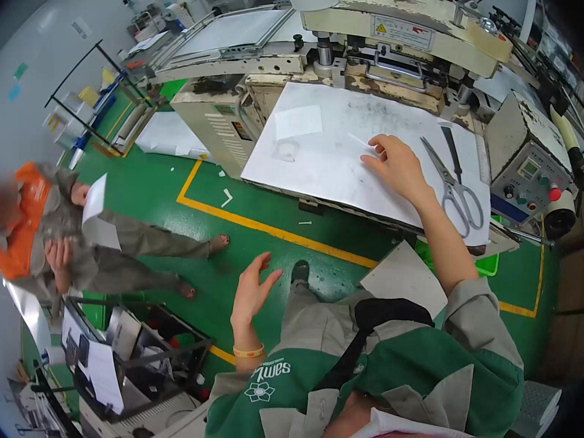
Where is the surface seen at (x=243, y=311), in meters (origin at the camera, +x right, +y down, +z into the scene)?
(-0.083, 0.161, 0.360)

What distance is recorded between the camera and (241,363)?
335 mm

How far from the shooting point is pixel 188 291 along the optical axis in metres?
1.311

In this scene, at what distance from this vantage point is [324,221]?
1.319 m

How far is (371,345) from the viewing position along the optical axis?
256 mm

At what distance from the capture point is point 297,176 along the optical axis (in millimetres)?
420

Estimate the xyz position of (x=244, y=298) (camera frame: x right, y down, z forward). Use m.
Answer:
(-0.081, 0.139, 0.371)

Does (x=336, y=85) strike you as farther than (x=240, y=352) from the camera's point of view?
Yes

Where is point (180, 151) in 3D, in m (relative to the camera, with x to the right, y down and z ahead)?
(-0.875, -0.544, 1.577)

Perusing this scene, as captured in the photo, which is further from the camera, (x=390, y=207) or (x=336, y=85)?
(x=336, y=85)

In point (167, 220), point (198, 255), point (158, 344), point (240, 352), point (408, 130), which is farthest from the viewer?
point (167, 220)

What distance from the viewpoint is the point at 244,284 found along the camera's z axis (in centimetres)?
38.6

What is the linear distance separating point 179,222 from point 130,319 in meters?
0.856

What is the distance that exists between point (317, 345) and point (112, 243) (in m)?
0.683

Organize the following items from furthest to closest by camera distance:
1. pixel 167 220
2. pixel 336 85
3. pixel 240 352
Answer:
pixel 167 220 > pixel 336 85 > pixel 240 352

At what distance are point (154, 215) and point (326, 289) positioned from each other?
5.014 feet

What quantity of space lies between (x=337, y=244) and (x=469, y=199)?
99.7cm

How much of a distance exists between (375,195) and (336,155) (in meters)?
0.110

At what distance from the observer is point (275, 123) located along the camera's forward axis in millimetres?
469

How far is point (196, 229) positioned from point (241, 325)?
127.2 cm

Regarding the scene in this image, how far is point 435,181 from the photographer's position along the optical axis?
367mm

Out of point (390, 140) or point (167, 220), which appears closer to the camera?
point (390, 140)

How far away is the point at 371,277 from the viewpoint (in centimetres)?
95.9
